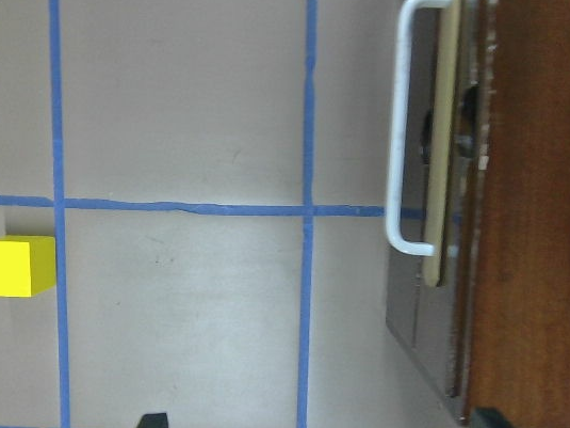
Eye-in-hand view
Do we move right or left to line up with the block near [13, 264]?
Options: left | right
left
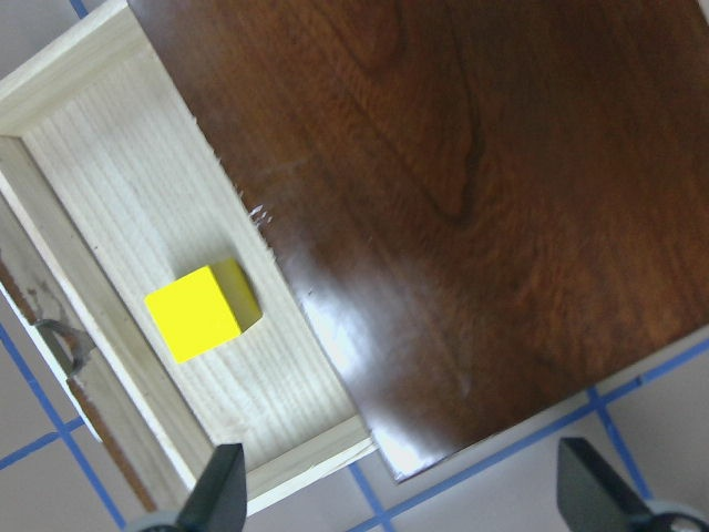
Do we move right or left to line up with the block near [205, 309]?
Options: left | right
left
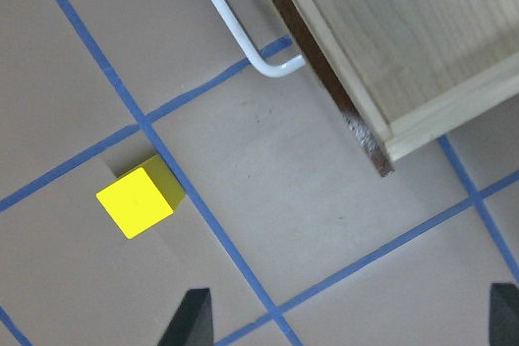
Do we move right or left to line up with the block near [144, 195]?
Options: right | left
left
